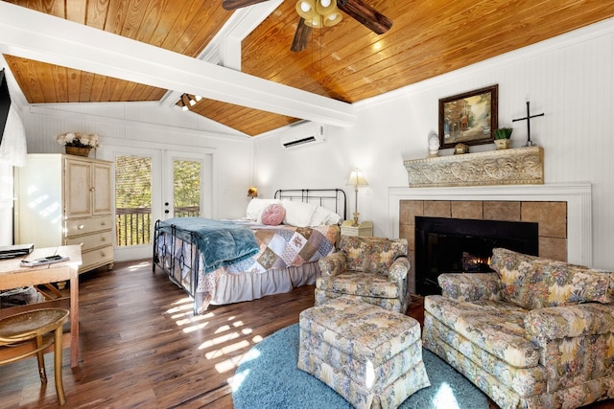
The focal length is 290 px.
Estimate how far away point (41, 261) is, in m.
1.890
